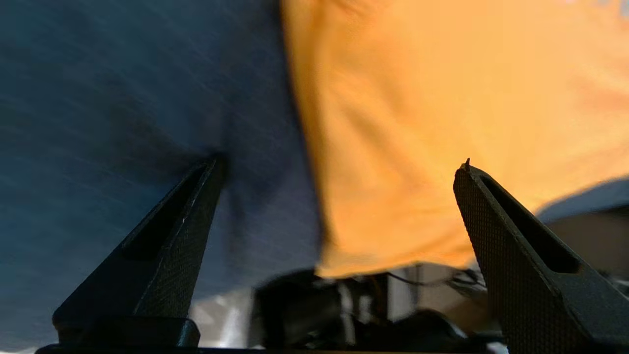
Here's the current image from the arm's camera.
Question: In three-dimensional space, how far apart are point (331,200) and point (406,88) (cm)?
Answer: 5.9 centimetres

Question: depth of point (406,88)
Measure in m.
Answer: 0.138 metres

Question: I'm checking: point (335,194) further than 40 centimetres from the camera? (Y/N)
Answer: N

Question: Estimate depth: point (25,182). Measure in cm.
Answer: 8.4 centimetres

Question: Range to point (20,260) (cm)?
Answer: 9.0 centimetres

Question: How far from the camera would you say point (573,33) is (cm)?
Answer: 21.7 centimetres

